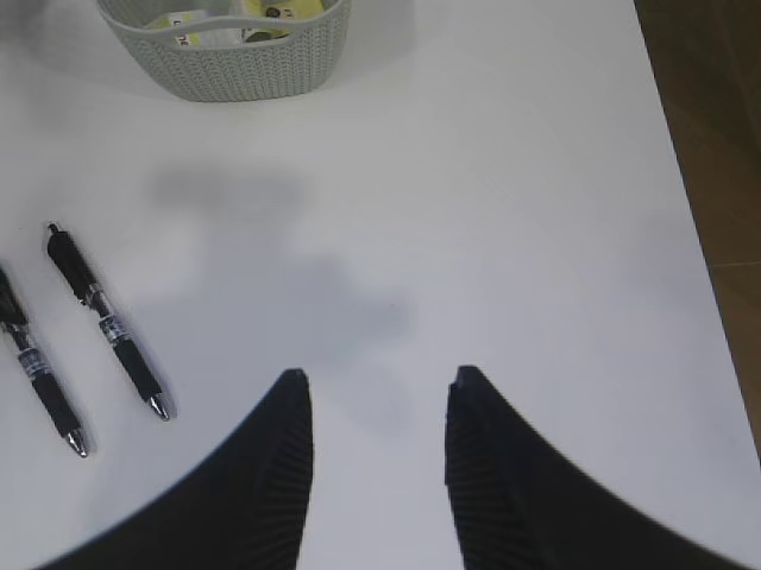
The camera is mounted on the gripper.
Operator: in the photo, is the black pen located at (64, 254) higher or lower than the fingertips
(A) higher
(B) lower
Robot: (A)
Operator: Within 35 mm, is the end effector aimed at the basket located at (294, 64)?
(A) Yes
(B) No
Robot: (B)
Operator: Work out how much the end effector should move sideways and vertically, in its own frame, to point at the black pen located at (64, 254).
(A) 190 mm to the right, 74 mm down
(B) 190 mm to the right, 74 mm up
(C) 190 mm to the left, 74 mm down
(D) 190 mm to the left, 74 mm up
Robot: (C)
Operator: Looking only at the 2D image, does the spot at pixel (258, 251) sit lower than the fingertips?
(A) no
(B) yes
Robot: (A)
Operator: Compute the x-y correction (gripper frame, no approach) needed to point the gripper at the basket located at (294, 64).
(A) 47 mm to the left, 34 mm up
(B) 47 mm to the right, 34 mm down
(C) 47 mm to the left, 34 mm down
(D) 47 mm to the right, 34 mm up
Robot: (A)
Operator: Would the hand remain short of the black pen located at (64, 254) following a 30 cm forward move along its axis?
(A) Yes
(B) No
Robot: (B)
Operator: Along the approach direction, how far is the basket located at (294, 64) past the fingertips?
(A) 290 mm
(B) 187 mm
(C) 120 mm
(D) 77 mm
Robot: (A)
